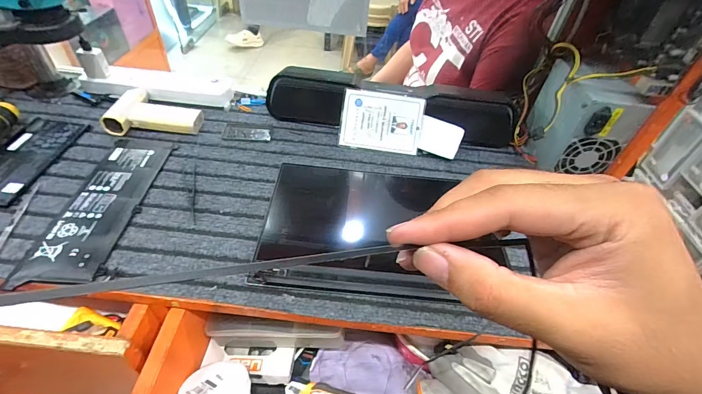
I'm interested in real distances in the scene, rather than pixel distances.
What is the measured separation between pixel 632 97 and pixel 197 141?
2.119ft

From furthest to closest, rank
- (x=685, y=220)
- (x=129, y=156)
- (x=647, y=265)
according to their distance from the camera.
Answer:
(x=685, y=220) → (x=129, y=156) → (x=647, y=265)

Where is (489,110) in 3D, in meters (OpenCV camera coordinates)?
(0.232, -0.145, 0.592)

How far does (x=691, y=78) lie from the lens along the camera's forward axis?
422mm

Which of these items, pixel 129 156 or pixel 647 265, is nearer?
pixel 647 265

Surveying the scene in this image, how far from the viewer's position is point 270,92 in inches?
24.01

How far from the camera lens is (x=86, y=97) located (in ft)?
2.08

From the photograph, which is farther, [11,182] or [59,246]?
[11,182]

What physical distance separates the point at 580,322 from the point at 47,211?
580 millimetres

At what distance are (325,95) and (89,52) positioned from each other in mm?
414

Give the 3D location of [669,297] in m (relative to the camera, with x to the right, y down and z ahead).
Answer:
(0.113, 0.036, 0.125)

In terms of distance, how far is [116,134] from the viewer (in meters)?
0.57

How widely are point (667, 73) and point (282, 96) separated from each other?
0.55m

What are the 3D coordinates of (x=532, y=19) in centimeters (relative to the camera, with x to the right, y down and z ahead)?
(29.3, -28.6, 57.0)

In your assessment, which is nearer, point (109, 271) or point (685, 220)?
point (109, 271)

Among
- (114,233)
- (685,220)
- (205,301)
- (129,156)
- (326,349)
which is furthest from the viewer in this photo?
(685,220)

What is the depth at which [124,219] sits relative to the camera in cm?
45.5

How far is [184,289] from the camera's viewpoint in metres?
0.40

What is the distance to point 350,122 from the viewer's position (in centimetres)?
59.6

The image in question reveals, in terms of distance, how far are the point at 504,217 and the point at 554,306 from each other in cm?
3.6

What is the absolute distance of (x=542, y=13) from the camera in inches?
21.59

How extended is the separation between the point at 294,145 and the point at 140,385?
0.38 metres

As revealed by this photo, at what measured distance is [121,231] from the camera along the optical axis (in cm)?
44.2
